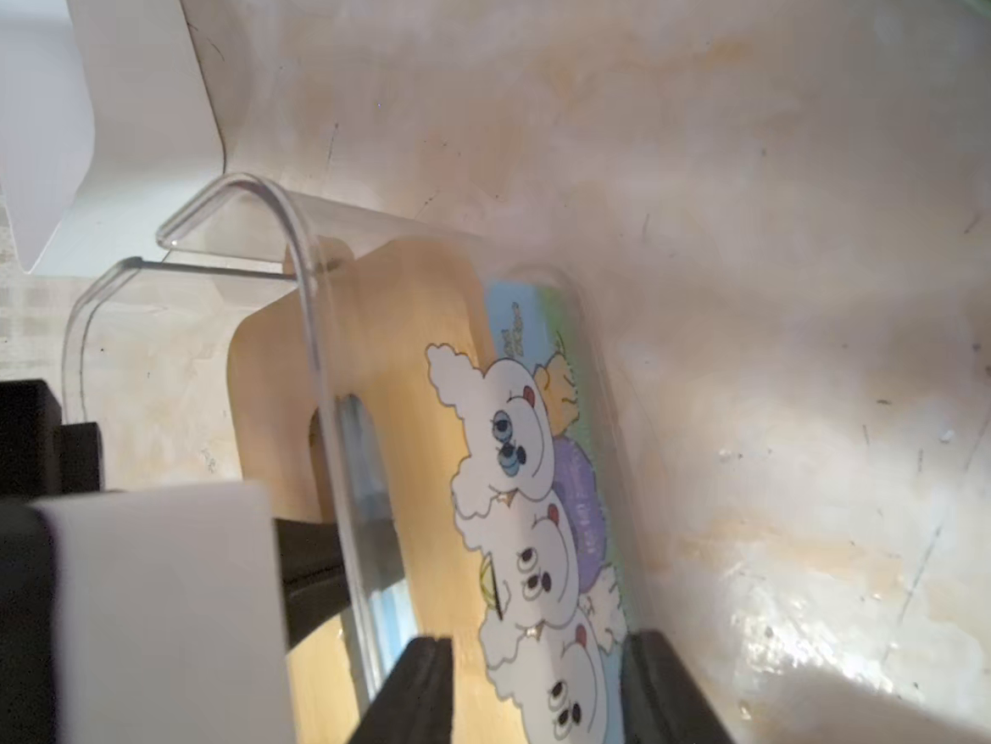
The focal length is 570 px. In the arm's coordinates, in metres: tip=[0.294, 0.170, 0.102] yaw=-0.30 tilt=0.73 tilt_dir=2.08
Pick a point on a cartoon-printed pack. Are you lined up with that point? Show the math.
Cartoon-printed pack: at (537, 525)
Spot straight below the gripper: (700, 536)
Offset right in the image ≈ -0.021 m
Offset up in the image ≈ 0.013 m
Image right, in the arm's axes = (cos(yaw), sin(yaw)) = (cos(-0.30), sin(-0.30)) = (0.955, -0.296)
Image up, in the arm's axes = (-sin(yaw), cos(yaw)) = (0.296, 0.955)
Move = offset right × image right + offset up × image up = -0.021 × (0.955, -0.296) + 0.013 × (0.296, 0.955) = (-0.016, 0.019) m
New position = tip + move = (0.294, 0.170) + (-0.016, 0.019) = (0.278, 0.189) m
Distance to move = √((-0.016)² + 0.019²) = 0.025 m
Lined up (within 0.02 m)? 0.025 ≥ 0.02, so no
